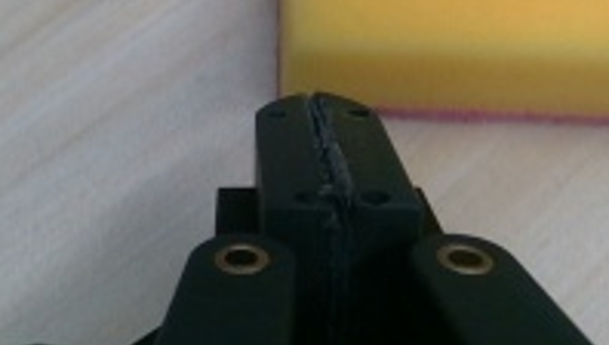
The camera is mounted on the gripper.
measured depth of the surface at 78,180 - 133 millimetres
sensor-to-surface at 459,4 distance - 122 millimetres
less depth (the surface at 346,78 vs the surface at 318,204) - the surface at 318,204
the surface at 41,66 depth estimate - 141 millimetres
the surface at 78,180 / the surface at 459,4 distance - 82 millimetres
